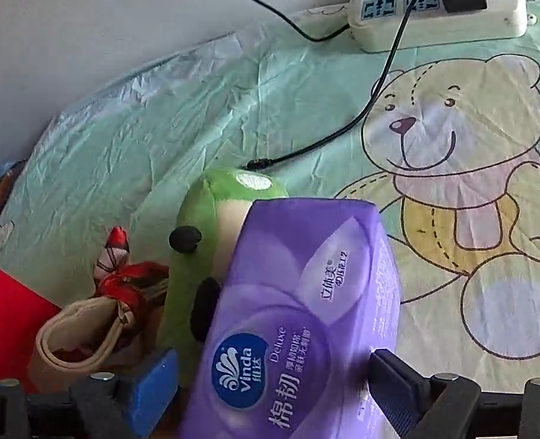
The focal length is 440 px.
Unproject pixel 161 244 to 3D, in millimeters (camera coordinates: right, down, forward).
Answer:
(-87, 19, 343)

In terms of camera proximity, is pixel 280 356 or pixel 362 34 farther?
pixel 362 34

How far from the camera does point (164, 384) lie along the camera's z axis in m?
0.111

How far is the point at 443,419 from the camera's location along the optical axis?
7.0 centimetres

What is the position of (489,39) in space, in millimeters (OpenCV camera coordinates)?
(182, -154, 312)

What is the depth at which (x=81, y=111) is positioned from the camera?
56.9 centimetres

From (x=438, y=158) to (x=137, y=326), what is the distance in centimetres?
22.0

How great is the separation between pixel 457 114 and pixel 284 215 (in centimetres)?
19.9

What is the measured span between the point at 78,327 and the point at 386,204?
7.96 inches

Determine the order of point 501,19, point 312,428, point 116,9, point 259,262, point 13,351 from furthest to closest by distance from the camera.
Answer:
point 116,9 > point 501,19 > point 13,351 > point 259,262 > point 312,428

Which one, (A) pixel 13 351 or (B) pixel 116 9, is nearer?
(A) pixel 13 351

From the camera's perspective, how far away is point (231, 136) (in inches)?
15.06

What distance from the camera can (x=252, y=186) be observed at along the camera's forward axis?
240mm

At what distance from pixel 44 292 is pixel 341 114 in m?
0.320

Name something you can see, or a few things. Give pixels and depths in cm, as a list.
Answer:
- tissue pack (296, 330): 13.1 cm

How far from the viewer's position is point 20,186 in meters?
0.540

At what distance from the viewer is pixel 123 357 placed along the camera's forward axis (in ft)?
0.770

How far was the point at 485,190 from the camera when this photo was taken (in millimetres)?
247
